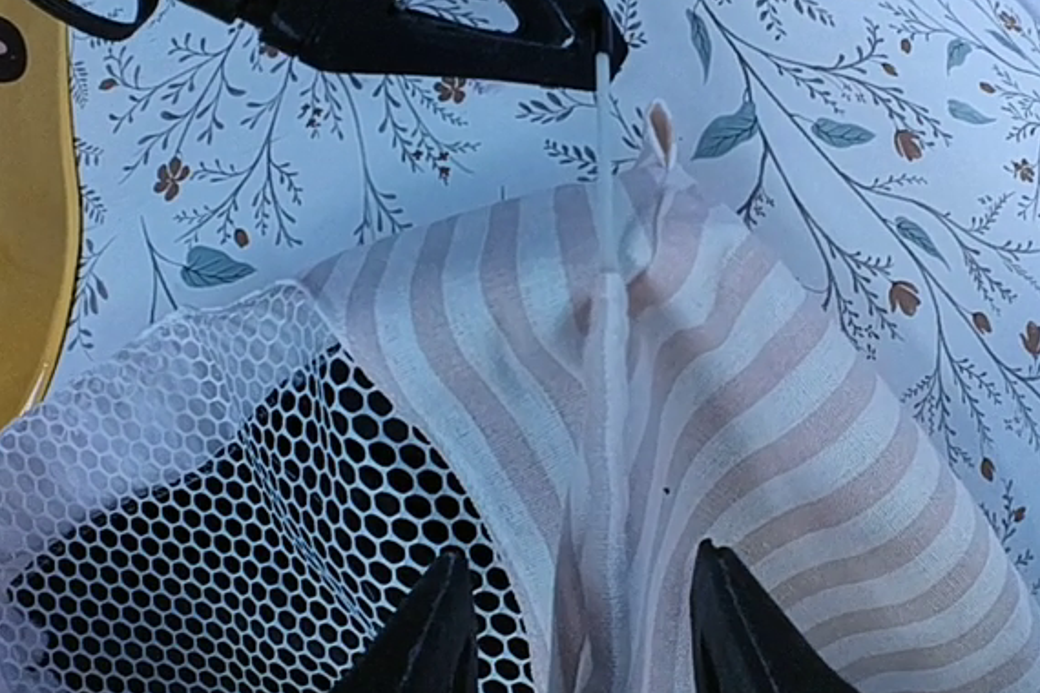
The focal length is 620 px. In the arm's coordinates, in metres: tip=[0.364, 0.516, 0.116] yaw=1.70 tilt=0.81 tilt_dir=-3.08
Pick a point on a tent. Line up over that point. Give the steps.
Tent: at (774, 429)
Going straight down, the gripper lands at: (576, 564)
Offset right in the image ≈ 0.043 m
Offset up in the image ≈ 0.026 m
Image right, in the arm's axes = (cos(yaw), sin(yaw)) = (cos(1.70), sin(1.70)) = (-0.129, 0.992)
Image up, in the arm's axes = (-sin(yaw), cos(yaw)) = (-0.992, -0.129)
Move = offset right × image right + offset up × image up = 0.043 × (-0.129, 0.992) + 0.026 × (-0.992, -0.129) = (-0.031, 0.039) m
Target = tip + move = (0.364, 0.516) + (-0.031, 0.039) = (0.333, 0.555) m
Length of the move = √((-0.031)² + 0.039²) = 0.050 m
Lined up already (within 0.02 m)? 0.050 ≥ 0.02, so no
